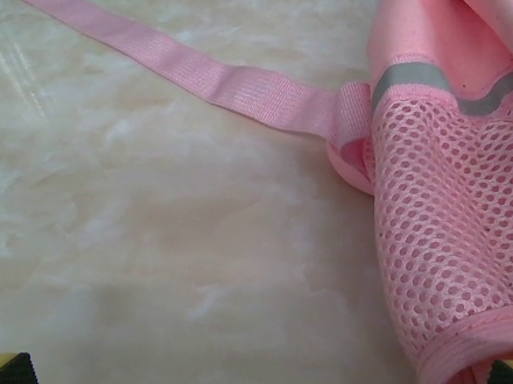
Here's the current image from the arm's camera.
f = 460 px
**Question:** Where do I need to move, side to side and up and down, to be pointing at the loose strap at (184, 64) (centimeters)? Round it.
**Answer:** left 4 cm / up 3 cm

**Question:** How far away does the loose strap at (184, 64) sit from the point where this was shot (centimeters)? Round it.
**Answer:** 26 cm

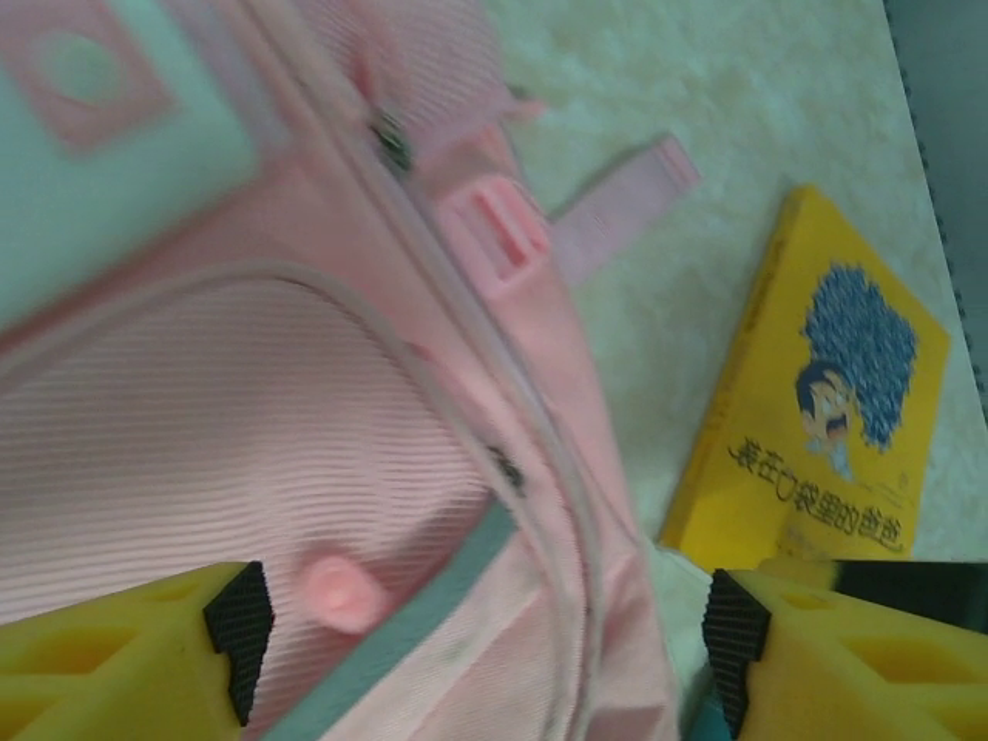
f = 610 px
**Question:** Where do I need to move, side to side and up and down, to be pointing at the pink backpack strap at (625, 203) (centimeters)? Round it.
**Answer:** right 6 cm / up 2 cm

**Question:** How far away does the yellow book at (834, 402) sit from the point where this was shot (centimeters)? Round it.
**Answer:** 31 cm

